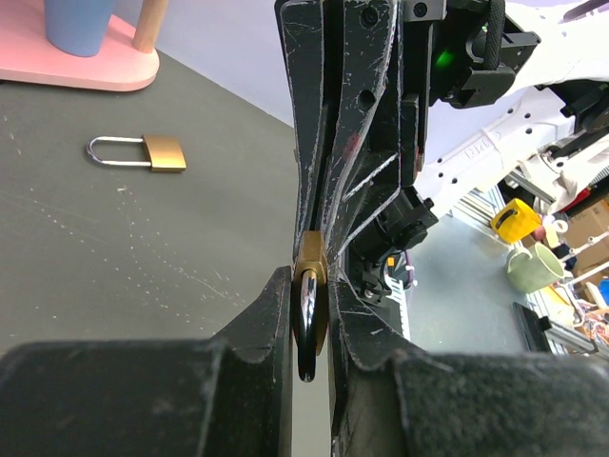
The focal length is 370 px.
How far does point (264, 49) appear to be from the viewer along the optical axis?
0.67m

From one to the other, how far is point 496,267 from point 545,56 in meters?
0.64

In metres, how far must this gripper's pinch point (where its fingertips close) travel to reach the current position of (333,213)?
0.03

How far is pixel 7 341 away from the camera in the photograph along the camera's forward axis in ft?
0.98

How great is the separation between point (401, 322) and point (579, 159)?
51.40 inches

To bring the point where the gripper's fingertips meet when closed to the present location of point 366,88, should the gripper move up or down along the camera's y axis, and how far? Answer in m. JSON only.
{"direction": "up", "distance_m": 0.080}

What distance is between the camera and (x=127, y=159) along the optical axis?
46.9 centimetres

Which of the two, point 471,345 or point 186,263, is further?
point 471,345

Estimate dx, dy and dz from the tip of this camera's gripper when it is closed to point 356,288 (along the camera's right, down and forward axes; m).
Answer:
(0.068, 0.068, 0.396)

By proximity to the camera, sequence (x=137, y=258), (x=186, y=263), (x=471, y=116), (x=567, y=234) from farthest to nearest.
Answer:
(x=567, y=234)
(x=471, y=116)
(x=186, y=263)
(x=137, y=258)

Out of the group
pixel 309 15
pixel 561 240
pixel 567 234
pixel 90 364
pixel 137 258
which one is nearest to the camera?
pixel 90 364

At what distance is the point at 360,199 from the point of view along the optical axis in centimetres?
19.8

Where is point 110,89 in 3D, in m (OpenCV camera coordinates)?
(-0.273, -0.193, 0.506)

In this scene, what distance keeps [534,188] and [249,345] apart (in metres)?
1.57

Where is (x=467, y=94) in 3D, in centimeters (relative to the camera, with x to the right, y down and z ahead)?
(11.7, -9.9, 27.3)

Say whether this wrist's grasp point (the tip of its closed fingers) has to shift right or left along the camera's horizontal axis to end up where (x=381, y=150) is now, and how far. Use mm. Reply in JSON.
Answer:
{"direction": "right", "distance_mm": 37}

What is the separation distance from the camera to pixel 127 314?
1.184 feet

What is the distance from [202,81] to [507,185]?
1185mm

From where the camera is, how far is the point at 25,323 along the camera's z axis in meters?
0.31

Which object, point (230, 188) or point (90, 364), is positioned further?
point (230, 188)

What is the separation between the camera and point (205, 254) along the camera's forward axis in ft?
1.48

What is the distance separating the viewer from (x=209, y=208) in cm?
49.7

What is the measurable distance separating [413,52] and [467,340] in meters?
0.57

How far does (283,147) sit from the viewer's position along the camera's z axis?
2.213 feet

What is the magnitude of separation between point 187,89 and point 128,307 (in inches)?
15.83

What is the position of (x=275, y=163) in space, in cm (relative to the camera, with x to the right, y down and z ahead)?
(-5.8, -11.2, 63.2)

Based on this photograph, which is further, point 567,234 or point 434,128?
point 567,234
